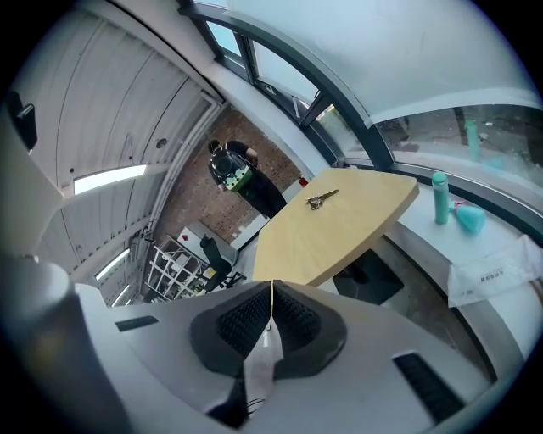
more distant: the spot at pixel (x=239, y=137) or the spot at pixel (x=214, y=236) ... The spot at pixel (x=214, y=236)
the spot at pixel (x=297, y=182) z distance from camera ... 3.0 metres
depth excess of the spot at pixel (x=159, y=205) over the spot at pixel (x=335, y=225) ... 2.5 metres
